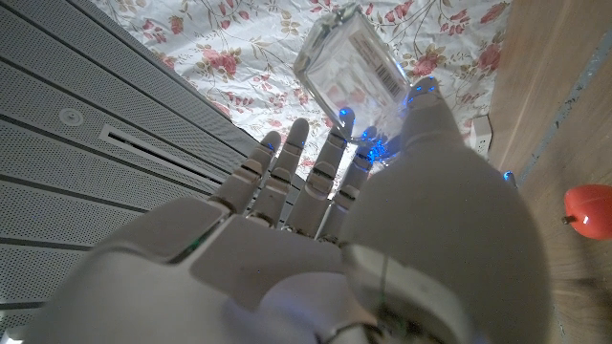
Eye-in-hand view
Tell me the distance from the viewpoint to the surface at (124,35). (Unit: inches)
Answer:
47.6 inches
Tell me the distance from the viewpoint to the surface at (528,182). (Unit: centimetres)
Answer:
52.0 centimetres
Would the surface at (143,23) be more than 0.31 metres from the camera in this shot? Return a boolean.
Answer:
true
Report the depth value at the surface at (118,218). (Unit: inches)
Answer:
42.5 inches
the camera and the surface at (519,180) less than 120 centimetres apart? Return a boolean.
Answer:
true
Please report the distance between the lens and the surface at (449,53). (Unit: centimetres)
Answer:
53.6 centimetres
